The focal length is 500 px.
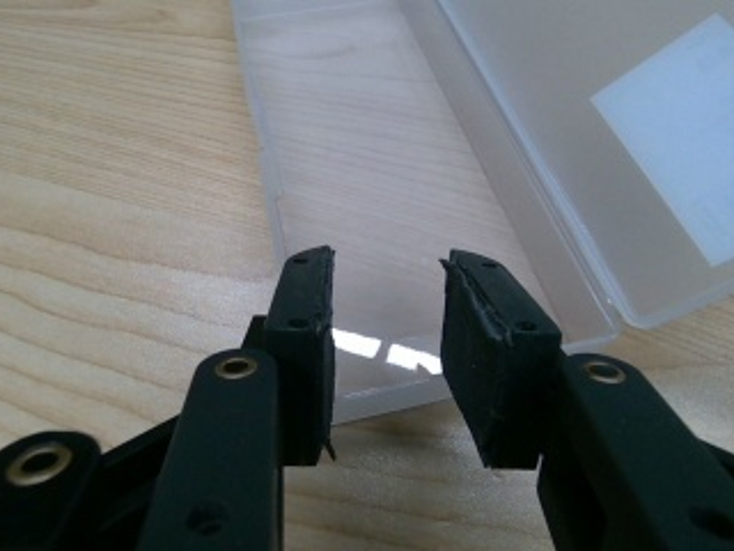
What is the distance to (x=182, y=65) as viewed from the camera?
18.7 centimetres

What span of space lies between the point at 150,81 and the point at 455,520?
0.18 meters

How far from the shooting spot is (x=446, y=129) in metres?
0.17

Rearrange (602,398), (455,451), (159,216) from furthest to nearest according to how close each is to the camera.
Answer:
(159,216), (455,451), (602,398)

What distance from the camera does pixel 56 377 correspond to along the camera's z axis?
0.401ft

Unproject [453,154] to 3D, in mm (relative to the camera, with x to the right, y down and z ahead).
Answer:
(28, -39, 164)

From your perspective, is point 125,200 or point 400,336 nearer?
point 400,336

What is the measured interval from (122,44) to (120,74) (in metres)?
0.02

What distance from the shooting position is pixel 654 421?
63 mm

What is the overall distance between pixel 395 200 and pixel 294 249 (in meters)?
0.04

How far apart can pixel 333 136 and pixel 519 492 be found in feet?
0.39

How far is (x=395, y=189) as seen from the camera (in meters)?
0.16

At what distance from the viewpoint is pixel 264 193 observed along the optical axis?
0.15m

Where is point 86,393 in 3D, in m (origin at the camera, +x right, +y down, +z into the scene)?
(-0.070, 0.029, 0.120)

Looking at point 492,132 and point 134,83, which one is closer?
point 492,132

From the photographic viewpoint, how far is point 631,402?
6.7 cm

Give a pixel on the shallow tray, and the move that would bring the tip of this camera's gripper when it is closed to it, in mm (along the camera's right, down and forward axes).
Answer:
(379, 148), offset (0, -49, 52)

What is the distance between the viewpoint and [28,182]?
0.16m
